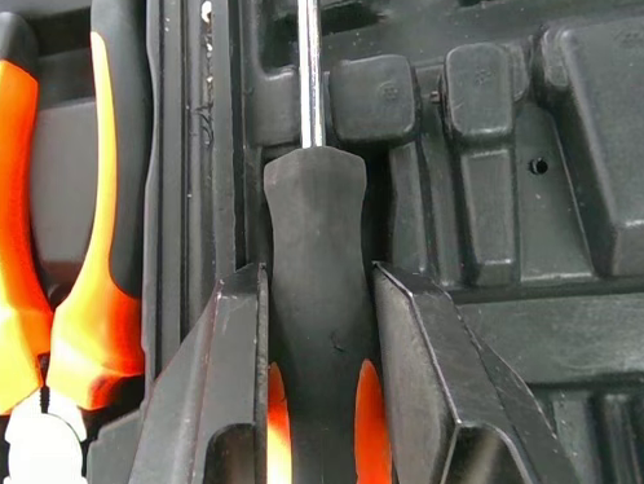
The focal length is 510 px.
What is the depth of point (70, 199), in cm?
12.4
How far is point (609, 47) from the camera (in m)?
0.093
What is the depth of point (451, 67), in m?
0.100
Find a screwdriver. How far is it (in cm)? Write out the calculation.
Position in the image: (322, 326)
Endpoints: (273, 248), (359, 244)
Apparent span = √((359 − 273)² + (248 − 244)²) = 86 px
Actual span ≈ 1.5 cm
Depth = focal length × actual span ÷ apparent span = 510 × 1.5 ÷ 86 = 8.9 cm
